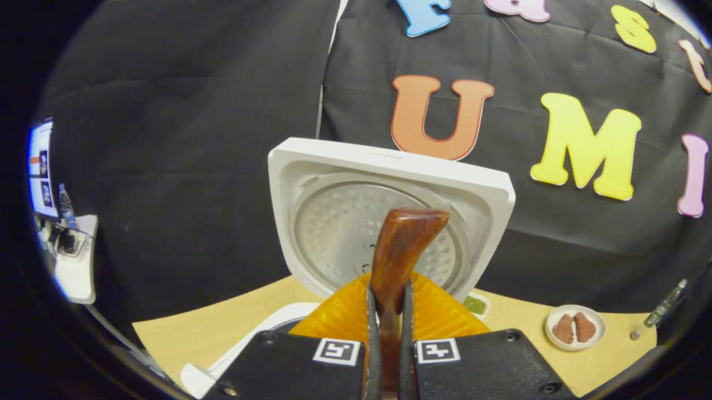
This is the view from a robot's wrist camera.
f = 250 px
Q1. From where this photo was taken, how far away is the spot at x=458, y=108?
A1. approx. 63.0 cm

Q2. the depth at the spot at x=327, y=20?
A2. approx. 71.2 cm

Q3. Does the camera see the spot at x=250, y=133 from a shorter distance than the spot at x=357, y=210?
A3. no

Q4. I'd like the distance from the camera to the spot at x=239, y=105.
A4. approx. 67.2 cm

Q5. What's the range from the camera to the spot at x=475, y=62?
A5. approx. 56.7 cm

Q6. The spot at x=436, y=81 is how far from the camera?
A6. approx. 64.7 cm

